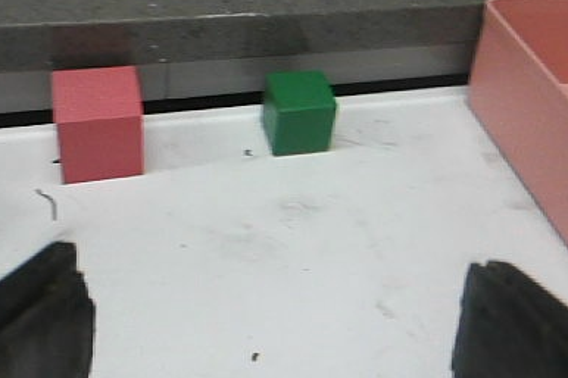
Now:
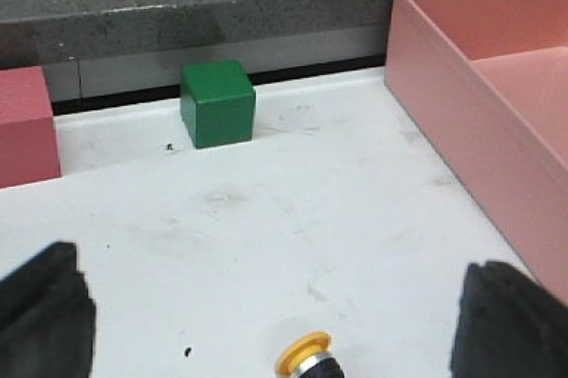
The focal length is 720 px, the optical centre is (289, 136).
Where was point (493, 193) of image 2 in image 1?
out of view
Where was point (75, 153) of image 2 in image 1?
[159, 152]
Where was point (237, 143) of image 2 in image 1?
[315, 153]
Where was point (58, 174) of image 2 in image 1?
[140, 171]
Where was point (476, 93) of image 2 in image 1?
[564, 120]
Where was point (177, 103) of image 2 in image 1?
[259, 110]
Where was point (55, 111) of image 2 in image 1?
[143, 110]
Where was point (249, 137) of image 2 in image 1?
[327, 148]
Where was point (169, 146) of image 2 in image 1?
[248, 152]
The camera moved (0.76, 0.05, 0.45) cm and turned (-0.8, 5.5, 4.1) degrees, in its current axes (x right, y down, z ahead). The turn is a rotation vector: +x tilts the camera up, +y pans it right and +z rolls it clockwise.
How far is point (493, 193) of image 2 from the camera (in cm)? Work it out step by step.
In image 1: out of view, so can't triangulate
Depth ≈ 53.1 cm
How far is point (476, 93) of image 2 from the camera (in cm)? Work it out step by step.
In image 1: (564, 120)
Lens distortion: small
Corrected for the turn = (564, 120) rotated by (0.8, -5.5, -4.1) degrees = (485, 94)
Disparity in x = 485 − 476 = 9 px, too small to triangulate
Depth ≈ 52.5 cm
